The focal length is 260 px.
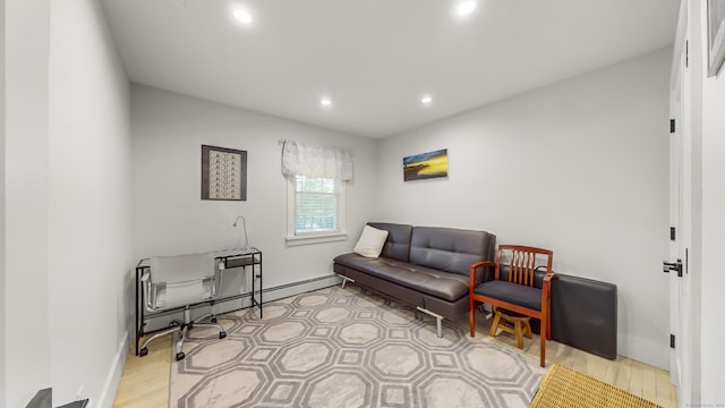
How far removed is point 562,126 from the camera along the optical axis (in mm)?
2559

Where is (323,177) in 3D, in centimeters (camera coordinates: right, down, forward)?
(-59, -40, 396)

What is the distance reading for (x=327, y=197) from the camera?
163 inches

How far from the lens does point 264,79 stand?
2.54 m

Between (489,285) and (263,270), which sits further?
(263,270)

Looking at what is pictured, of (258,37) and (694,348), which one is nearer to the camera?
(694,348)

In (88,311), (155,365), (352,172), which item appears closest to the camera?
(88,311)

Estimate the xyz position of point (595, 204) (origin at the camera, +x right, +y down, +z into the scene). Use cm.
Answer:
(210, 1, 236)

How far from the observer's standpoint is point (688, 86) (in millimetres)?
1220

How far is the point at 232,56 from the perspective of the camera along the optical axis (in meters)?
2.14

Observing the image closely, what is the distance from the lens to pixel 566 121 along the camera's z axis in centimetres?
253

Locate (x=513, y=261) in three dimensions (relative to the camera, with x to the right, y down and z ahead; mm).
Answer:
(1619, 612, 2789)

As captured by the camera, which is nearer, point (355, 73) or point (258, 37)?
point (258, 37)

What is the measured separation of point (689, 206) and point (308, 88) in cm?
282

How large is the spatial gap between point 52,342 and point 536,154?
362 centimetres

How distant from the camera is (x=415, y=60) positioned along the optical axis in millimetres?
2217

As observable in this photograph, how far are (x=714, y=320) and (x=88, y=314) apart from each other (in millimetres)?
2532

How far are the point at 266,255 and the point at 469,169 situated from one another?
2852 millimetres

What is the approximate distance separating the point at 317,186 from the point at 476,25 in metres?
2.82

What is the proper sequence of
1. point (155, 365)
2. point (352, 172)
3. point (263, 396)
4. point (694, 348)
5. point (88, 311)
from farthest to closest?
1. point (352, 172)
2. point (155, 365)
3. point (263, 396)
4. point (88, 311)
5. point (694, 348)

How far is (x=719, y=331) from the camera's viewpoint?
0.70 metres

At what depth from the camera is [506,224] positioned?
297 centimetres

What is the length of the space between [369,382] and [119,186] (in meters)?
2.46
